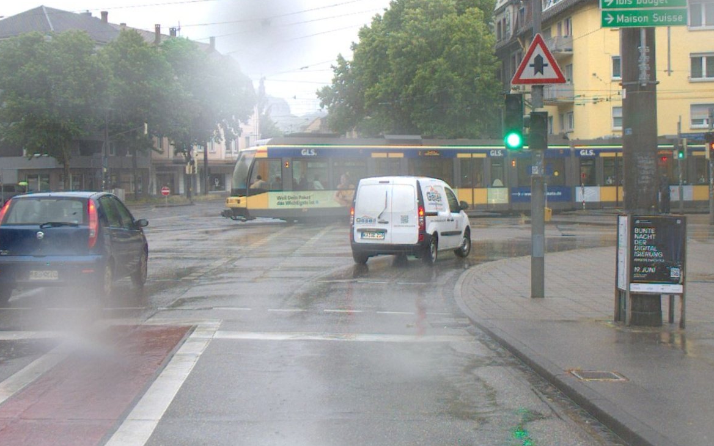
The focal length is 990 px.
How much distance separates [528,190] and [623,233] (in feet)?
107

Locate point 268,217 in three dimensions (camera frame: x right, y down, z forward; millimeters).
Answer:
(-3521, -187, 38863)

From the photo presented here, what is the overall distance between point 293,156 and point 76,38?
4541 cm

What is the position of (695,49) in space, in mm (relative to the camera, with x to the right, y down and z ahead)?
(3944, -1928, 11509)

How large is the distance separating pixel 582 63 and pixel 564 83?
3.03 m

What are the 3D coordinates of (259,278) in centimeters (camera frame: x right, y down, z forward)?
(-171, 93, 1725)

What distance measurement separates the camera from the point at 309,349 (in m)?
9.58

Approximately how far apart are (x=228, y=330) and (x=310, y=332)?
897 mm

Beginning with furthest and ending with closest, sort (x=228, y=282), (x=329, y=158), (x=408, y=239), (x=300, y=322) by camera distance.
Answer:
1. (x=329, y=158)
2. (x=408, y=239)
3. (x=228, y=282)
4. (x=300, y=322)

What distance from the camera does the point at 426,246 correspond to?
65.3 ft

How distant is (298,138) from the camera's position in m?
39.5

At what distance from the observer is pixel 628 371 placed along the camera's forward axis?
27.1ft

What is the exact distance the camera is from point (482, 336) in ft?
35.7

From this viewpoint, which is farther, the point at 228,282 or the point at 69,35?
the point at 69,35

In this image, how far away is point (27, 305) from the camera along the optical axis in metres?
12.8

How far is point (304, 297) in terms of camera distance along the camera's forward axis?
47.2ft

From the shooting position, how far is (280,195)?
128ft

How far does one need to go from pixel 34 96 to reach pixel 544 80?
67.3m

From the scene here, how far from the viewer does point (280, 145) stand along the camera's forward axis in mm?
39116

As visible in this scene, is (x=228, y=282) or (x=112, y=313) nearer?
(x=112, y=313)

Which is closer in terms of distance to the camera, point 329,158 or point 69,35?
point 329,158

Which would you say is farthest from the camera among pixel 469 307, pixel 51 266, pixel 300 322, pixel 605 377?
pixel 469 307

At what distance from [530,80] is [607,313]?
381cm
